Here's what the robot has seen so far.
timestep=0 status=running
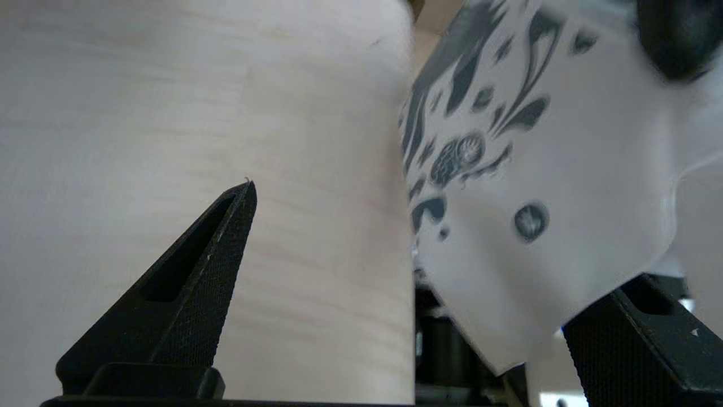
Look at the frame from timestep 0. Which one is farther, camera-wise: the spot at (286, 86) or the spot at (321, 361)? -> the spot at (286, 86)
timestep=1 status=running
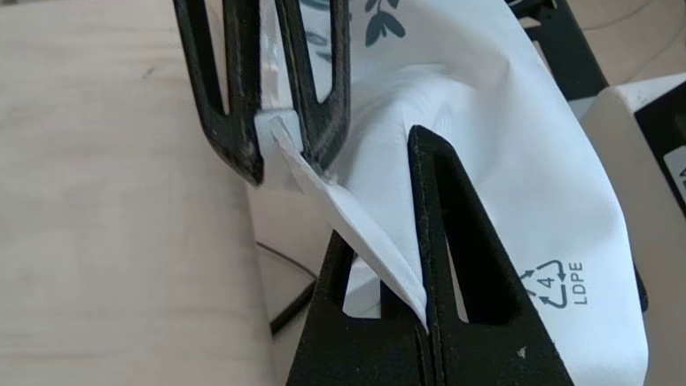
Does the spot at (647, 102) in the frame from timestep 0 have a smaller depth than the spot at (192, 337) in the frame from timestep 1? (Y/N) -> Y
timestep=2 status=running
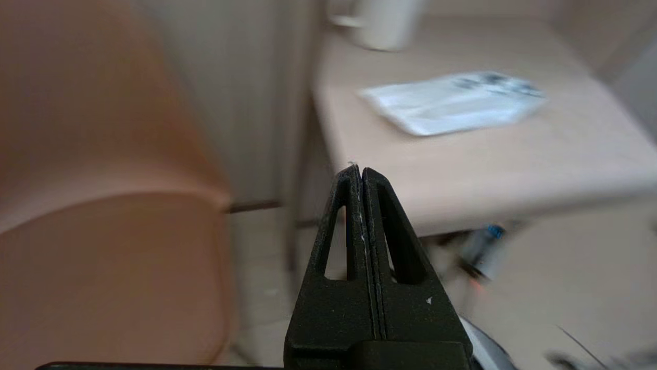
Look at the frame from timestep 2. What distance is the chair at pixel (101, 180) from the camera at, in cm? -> ~65.6cm
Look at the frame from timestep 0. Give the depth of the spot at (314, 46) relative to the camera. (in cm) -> ~27.9cm
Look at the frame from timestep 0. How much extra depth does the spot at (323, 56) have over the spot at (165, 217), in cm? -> ~8.0cm
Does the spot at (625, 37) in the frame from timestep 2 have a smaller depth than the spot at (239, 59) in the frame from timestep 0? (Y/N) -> N
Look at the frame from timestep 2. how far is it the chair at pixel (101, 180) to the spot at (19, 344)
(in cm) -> ~29.2cm
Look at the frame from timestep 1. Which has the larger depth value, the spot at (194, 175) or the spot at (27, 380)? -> the spot at (194, 175)
